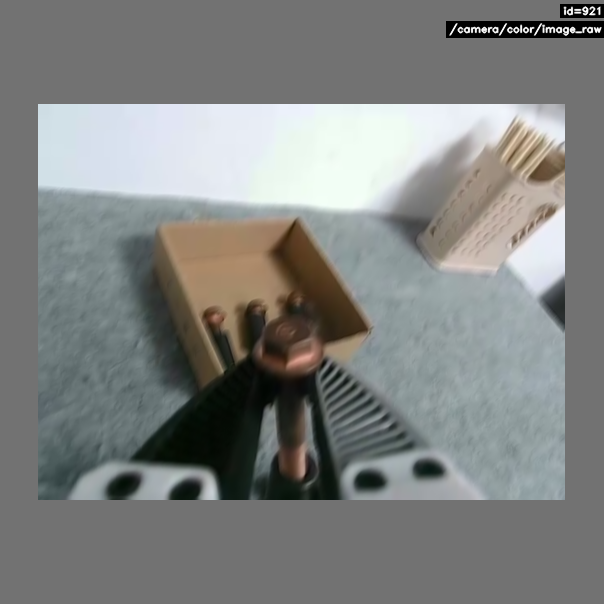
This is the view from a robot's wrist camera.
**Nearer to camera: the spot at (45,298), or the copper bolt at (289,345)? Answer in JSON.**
{"estimate": "copper bolt at (289,345)"}

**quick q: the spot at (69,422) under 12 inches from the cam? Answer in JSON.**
{"estimate": true}

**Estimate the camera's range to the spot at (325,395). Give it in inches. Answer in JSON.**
{"estimate_in": 3.9}

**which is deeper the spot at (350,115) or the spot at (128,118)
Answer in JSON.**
{"estimate": "spot at (350,115)"}

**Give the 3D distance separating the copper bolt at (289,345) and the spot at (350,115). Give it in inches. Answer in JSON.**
{"estimate_in": 15.6}

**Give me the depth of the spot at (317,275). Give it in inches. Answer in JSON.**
{"estimate_in": 15.4}

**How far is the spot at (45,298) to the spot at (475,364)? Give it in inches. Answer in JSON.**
{"estimate_in": 17.4}

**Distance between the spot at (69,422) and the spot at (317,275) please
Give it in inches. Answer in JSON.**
{"estimate_in": 9.8}

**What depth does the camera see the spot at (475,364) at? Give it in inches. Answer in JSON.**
{"estimate_in": 17.4}

